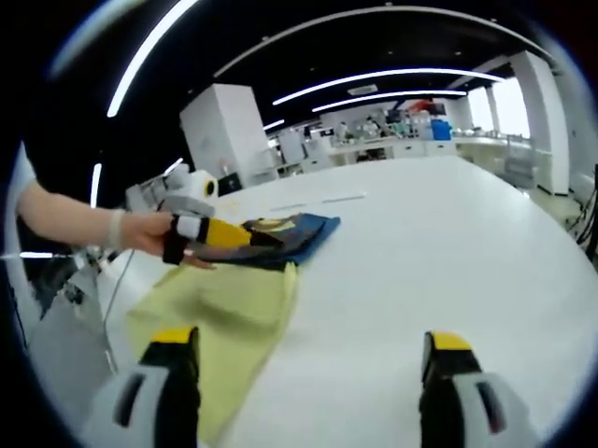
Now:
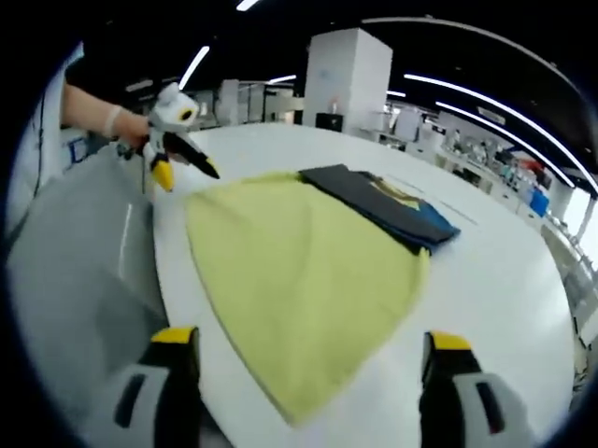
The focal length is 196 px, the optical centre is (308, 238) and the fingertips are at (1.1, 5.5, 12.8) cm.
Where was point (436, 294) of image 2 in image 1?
[311, 296]
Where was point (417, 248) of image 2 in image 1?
[284, 266]
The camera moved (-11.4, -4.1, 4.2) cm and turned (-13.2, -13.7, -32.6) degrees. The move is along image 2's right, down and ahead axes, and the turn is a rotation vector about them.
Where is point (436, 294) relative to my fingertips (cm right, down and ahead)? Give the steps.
Match in image 1: (311, 296)
Lens distortion: too large to triangulate
Depth by eye ≈ 18.2 cm
Right of the camera ≈ 14.6 cm
Down from the camera ≈ 6.4 cm
From the fingertips = (right, down, depth) - fingertips = (14.6, 6.4, 18.2) - (1.1, 5.5, 12.8) = (13.5, 0.9, 5.4) cm
Between the fingers? no
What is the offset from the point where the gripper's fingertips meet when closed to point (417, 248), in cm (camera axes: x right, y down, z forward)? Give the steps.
Match in image 1: (284, 266)
Lens distortion: too large to triangulate
Depth by eye ≈ 24.0 cm
Right of the camera ≈ 14.9 cm
Down from the camera ≈ 1.4 cm
From the fingertips = (right, down, depth) - fingertips = (14.9, 1.4, 24.0) - (1.1, 5.5, 12.8) = (13.8, -4.1, 11.2) cm
Between the fingers? no
